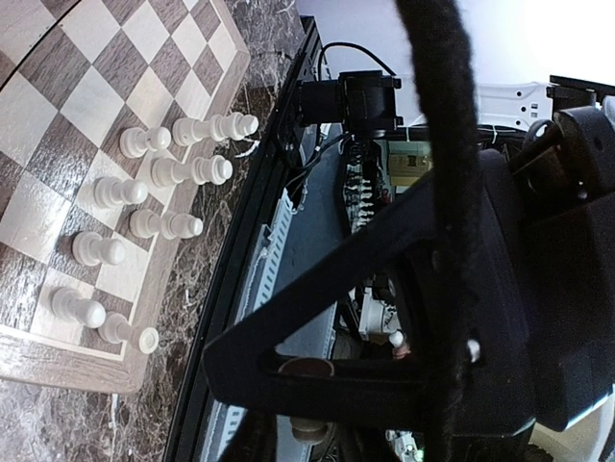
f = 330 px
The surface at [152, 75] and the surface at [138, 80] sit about 1.2 cm from each other.
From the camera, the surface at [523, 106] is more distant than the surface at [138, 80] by 14.2 cm.
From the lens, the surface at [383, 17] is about 49.8 cm away.
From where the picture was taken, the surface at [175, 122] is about 19.0 cm away.
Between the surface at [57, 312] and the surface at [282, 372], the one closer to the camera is the surface at [282, 372].
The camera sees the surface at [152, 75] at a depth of 16.5 cm.
